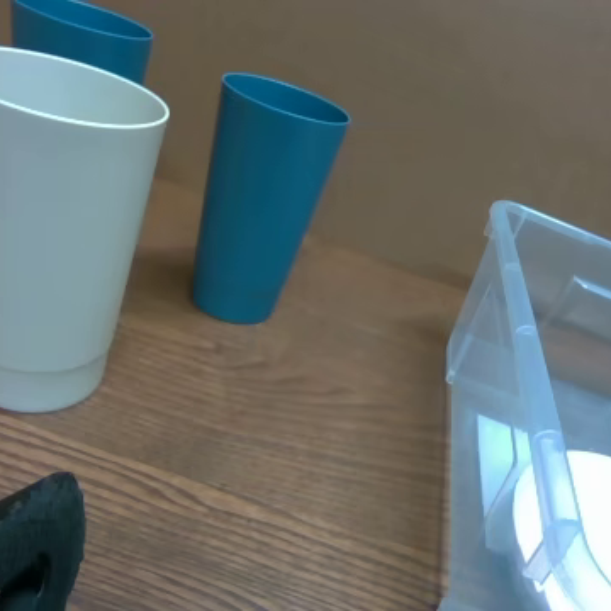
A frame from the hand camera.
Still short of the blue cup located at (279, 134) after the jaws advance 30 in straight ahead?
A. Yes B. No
B. No
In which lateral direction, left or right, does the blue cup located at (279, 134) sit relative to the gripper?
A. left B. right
A. left
